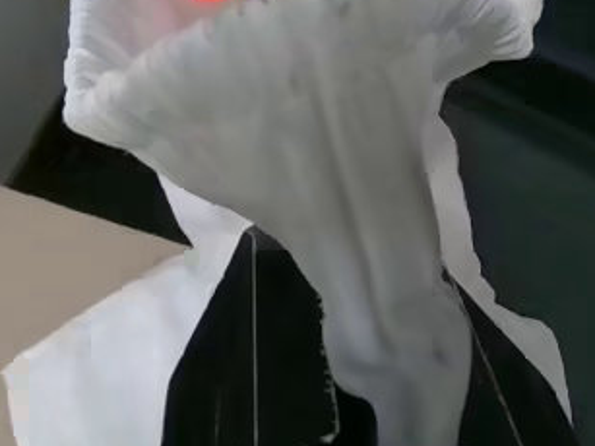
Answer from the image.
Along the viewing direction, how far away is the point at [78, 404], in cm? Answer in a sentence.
The point at [78, 404] appears at a camera distance of 32.1 cm.
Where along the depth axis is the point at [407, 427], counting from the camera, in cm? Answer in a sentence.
The depth of the point at [407, 427] is 6.5 cm.
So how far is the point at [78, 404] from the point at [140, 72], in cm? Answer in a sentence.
A straight line from the point at [78, 404] to the point at [140, 72] would be 28.3 cm long.
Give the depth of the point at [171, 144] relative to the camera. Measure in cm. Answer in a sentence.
Relative to the camera, the point at [171, 144] sits at a depth of 6.7 cm.
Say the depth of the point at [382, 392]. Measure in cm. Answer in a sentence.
The depth of the point at [382, 392] is 6.6 cm.
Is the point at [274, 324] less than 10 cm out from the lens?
yes
